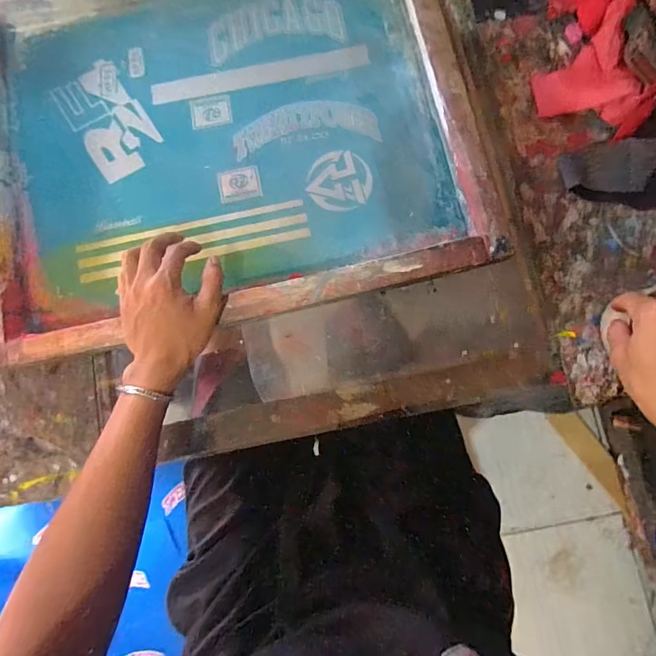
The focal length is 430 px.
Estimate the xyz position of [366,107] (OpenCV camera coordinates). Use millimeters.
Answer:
(46, -258, 481)

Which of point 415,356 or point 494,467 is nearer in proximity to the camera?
point 415,356

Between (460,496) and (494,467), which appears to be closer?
(460,496)

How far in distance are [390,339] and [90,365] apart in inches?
12.95

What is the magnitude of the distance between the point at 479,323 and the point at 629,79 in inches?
12.13

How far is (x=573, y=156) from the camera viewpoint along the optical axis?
45.4 centimetres

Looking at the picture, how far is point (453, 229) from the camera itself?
1.538 feet

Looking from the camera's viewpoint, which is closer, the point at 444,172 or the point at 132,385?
the point at 132,385

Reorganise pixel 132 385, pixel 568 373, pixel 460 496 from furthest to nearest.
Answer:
pixel 460 496 → pixel 568 373 → pixel 132 385

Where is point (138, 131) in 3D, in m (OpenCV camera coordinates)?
(-0.225, -0.236, 0.506)

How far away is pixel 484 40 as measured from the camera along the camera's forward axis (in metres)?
0.482

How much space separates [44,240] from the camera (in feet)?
1.622

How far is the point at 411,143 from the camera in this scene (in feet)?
1.547

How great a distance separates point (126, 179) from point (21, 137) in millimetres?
135

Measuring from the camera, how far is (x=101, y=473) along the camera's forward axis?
373 mm

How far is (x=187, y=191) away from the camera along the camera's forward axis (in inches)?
19.48

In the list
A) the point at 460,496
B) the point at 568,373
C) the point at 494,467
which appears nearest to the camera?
the point at 568,373

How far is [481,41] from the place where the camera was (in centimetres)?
48.3

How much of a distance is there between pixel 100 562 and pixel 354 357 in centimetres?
27.7

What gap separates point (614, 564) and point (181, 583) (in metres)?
0.938

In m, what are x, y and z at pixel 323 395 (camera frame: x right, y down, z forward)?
(-0.004, 0.071, 0.474)

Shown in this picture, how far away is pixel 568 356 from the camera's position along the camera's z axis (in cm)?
44.7

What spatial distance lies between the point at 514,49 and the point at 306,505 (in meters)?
0.576
